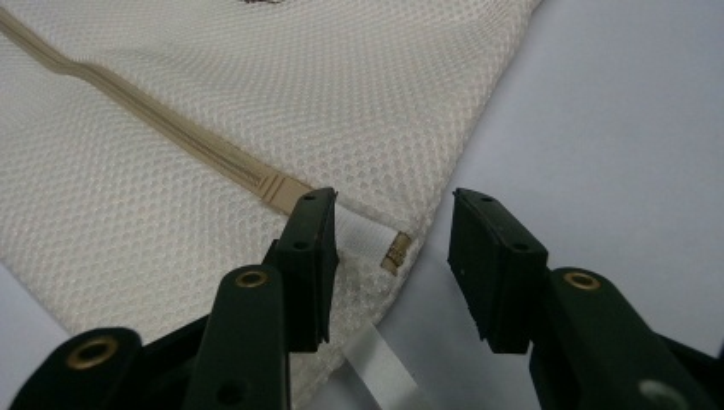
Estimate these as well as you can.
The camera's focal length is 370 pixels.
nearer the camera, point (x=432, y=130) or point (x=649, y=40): point (x=432, y=130)
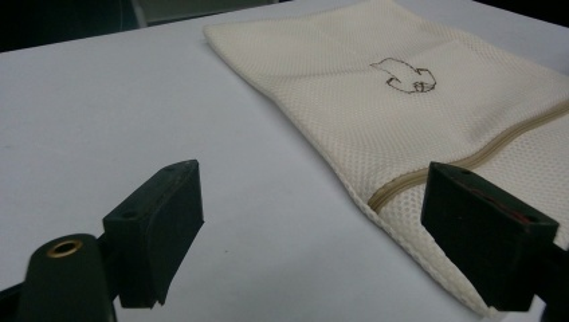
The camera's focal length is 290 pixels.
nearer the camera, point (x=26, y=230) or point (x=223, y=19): point (x=26, y=230)
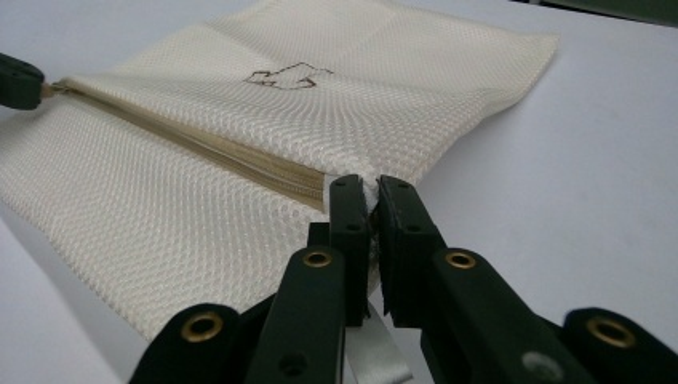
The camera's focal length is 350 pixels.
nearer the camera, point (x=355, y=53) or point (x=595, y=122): point (x=595, y=122)
